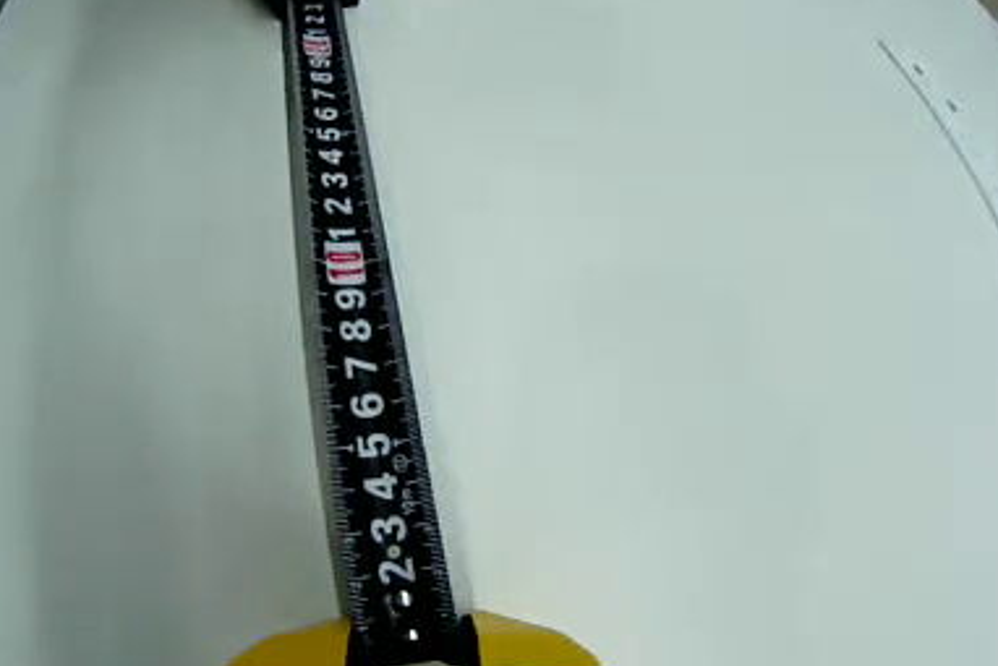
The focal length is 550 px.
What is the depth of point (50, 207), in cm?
16.9
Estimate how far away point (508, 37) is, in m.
0.20
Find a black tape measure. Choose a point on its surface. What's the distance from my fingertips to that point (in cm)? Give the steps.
Where the fingertips would meet: pixel (436, 613), depth ~ 12.5 cm
Black tape measure: pixel (385, 523), depth ~ 12.0 cm
Forward = object depth - fingertip depth = 12.0 - 12.5 = -0.5 cm
Right of the fingertips ~ -1.2 cm
Down from the fingertips ~ -2.5 cm
Total distance = sqrt(forward**2 + right**2 + down**2) = sqrt((-0.5)**2 + (-1.2)**2 + (-2.5)**2) = 2.8 cm
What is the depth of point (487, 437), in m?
0.14
